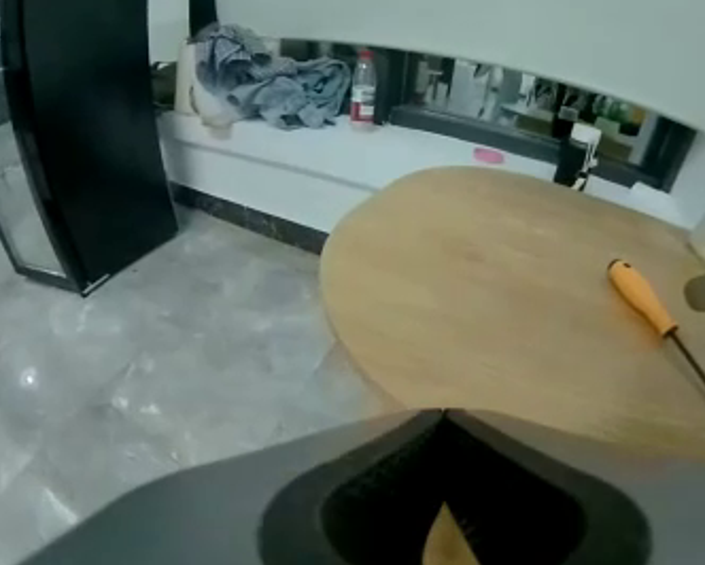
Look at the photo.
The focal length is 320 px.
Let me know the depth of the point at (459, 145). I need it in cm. About 83.9cm.
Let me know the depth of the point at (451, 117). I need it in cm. About 92.5cm.
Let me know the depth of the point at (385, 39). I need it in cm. About 75.6cm.
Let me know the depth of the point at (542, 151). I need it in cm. About 79.0cm.
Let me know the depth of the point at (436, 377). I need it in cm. About 19.5cm.
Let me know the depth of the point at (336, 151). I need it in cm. About 81.5cm.
